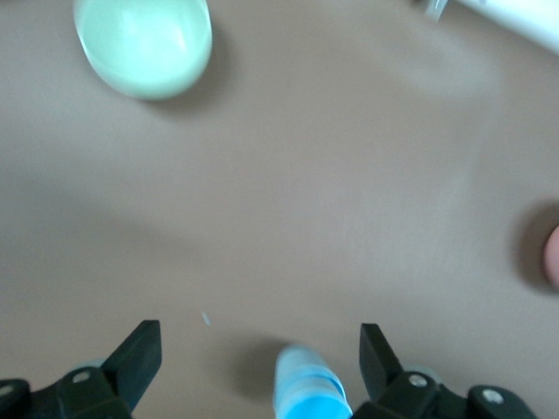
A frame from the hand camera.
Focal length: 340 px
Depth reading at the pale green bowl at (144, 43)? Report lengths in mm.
~398 mm

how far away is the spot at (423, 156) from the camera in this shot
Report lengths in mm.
~445 mm

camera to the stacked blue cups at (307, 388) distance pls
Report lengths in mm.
~329 mm

